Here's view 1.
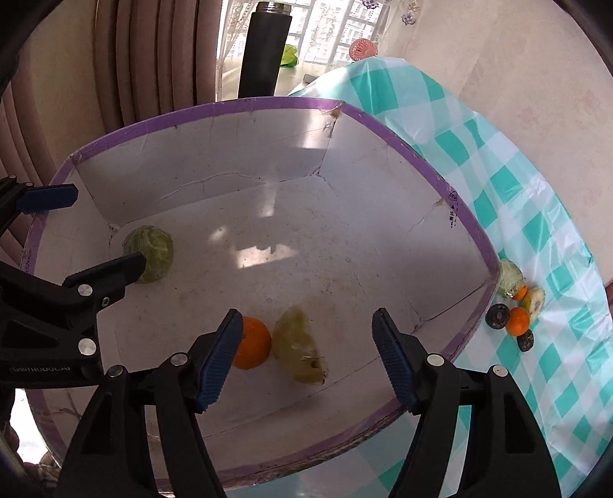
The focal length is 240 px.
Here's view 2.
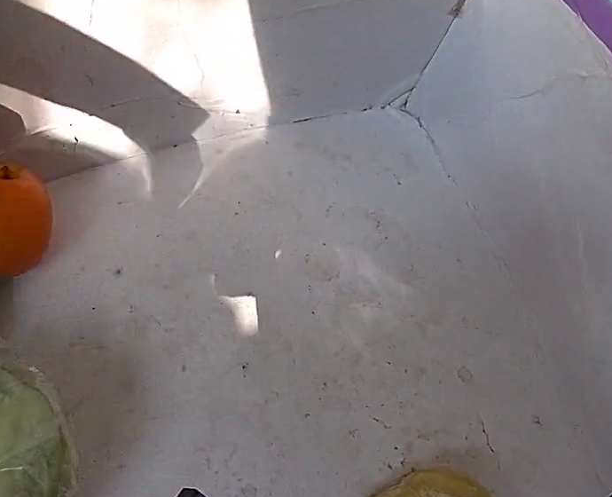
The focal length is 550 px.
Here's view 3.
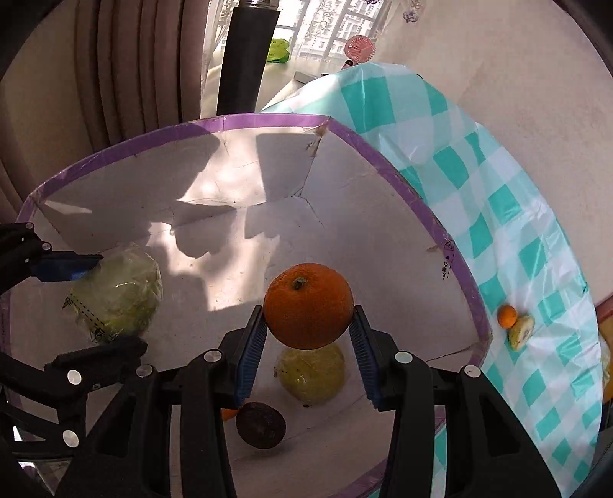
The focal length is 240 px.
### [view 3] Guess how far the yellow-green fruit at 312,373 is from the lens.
Along the camera's viewing axis, the yellow-green fruit at 312,373 is 0.169 metres out.

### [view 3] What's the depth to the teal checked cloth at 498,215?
The distance between the lens and the teal checked cloth at 498,215 is 0.314 metres.

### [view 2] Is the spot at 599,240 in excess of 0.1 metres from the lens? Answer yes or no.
Yes

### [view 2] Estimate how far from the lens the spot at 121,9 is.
From where the picture was taken, the spot at 121,9 is about 0.171 metres away.

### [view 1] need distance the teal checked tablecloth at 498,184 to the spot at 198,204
Measured in 3D, the distance from the teal checked tablecloth at 498,184 to the spot at 198,204 is 0.499 metres.

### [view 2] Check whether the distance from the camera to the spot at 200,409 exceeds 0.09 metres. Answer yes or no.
Yes

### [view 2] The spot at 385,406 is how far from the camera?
From the lens, the spot at 385,406 is about 0.194 metres away.

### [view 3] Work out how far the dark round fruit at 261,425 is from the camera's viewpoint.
From where the picture was taken, the dark round fruit at 261,425 is about 0.140 metres away.

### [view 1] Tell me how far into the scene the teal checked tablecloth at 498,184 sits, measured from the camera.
The z-distance from the camera to the teal checked tablecloth at 498,184 is 0.323 metres.

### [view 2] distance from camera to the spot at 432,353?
The camera is separated from the spot at 432,353 by 0.207 metres.

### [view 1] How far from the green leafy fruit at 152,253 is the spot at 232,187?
A string stretched from the spot at 232,187 to the green leafy fruit at 152,253 would measure 0.130 metres.

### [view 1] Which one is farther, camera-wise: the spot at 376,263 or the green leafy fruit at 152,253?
Between the spot at 376,263 and the green leafy fruit at 152,253, the greater distance from the camera belongs to the spot at 376,263.

